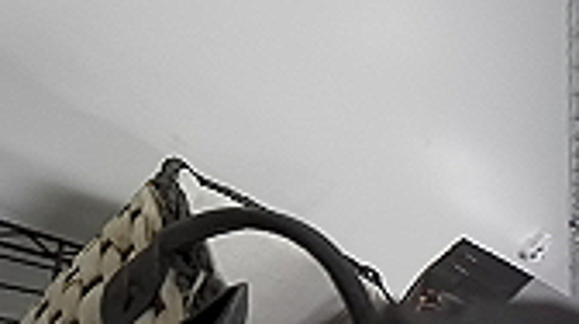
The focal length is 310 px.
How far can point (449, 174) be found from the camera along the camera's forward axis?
649 mm

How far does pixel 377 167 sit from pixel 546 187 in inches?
27.83

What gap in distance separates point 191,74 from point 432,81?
0.38 meters

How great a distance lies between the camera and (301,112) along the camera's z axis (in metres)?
0.42

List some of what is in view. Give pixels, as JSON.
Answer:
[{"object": "dark curved handle", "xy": [277, 229]}, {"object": "basket", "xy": [112, 249]}]

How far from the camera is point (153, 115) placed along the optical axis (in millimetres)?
343

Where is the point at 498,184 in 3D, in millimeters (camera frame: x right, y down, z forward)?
(530, 34, 768)

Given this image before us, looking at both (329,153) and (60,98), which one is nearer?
(60,98)

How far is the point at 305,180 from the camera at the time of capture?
0.48 meters

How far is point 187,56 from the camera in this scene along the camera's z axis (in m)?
0.33

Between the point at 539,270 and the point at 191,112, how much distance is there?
1479mm

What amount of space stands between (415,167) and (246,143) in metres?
0.35

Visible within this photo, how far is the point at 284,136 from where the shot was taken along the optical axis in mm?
428

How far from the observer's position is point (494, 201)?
80.0 cm

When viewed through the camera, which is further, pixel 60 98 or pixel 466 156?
pixel 466 156

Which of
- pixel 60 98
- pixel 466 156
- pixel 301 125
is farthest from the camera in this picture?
pixel 466 156

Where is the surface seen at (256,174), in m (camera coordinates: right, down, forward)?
(-0.041, 0.005, 0.437)

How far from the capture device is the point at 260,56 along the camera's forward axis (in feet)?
1.20
